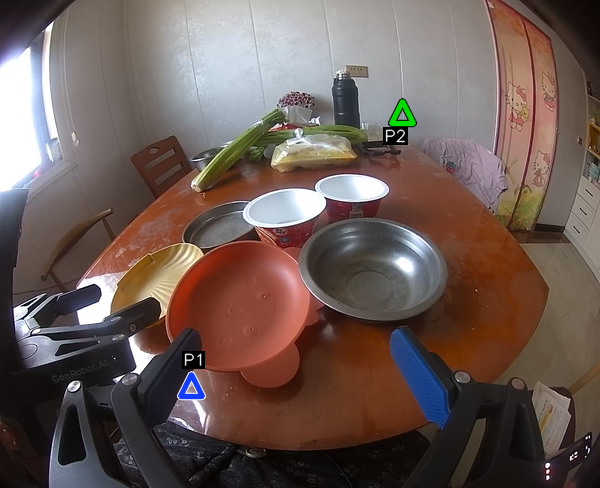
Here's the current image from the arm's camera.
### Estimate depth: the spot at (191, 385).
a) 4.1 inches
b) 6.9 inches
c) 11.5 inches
b

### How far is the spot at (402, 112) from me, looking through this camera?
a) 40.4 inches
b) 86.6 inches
a

